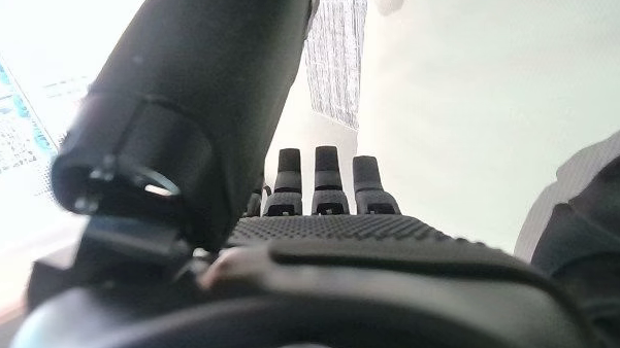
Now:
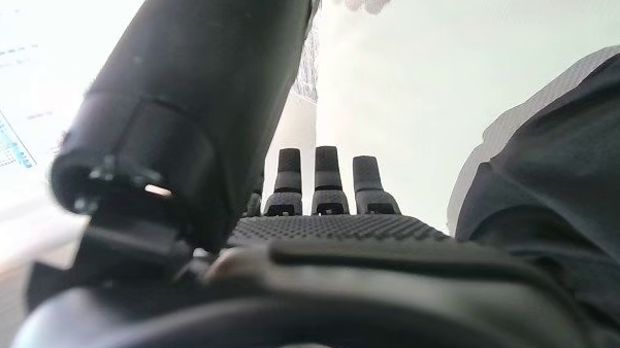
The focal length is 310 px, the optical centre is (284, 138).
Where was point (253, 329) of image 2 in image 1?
on the gripper
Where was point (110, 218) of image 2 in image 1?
on the gripper
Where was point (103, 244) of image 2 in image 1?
on the gripper
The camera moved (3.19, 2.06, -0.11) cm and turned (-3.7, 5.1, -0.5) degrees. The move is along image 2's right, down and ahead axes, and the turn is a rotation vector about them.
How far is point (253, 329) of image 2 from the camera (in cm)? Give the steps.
Match in image 1: it moves with the camera, so can't triangulate
Estimated depth ~ 4.9 cm
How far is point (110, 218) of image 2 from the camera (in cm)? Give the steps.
Match in image 1: it moves with the camera, so can't triangulate
Estimated depth ~ 5.2 cm
